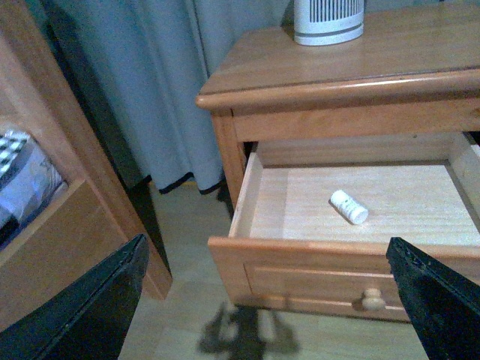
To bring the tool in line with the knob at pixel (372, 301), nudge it right.
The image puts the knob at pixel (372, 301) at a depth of 32.6 centimetres.
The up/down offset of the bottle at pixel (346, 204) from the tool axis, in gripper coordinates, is 18.3 centimetres down.
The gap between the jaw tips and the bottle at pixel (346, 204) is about 38.2 centimetres.
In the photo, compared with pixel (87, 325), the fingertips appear higher.
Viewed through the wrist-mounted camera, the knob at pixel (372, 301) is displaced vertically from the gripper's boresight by 20.6 centimetres down.
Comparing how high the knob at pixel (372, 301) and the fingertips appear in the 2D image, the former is lower.
